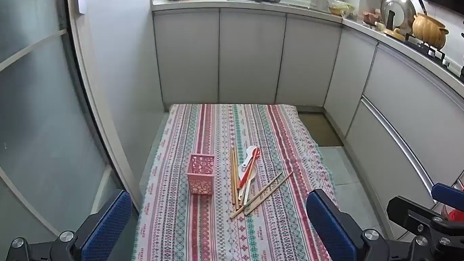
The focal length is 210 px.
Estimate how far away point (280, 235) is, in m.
0.500
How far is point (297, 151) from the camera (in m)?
0.758
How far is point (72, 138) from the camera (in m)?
0.355
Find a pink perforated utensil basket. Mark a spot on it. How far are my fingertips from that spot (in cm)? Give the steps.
Where the fingertips would meet: pixel (220, 186), depth ≈ 13.1 cm
Pink perforated utensil basket: pixel (203, 183), depth ≈ 56.5 cm
Ahead = object depth − fingertip depth = 56.5 − 13.1 = 43.4 cm
Right of the fingertips ≈ -4.7 cm
Down from the fingertips ≈ 10.8 cm
Straight-line distance = √(ahead² + right² + down²) = √(43.4² + (-4.7)² + 10.8²) = 45.0 cm
